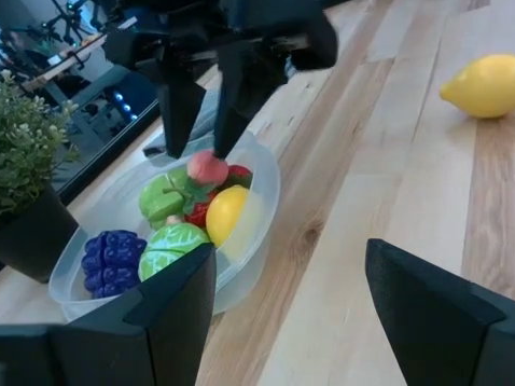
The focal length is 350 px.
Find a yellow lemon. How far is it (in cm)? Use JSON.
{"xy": [501, 80], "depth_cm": 23.8}
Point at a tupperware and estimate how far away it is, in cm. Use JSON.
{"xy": [115, 214], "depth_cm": 37.4}
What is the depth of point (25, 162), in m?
0.283
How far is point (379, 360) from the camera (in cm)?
17.2
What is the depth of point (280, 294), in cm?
22.6
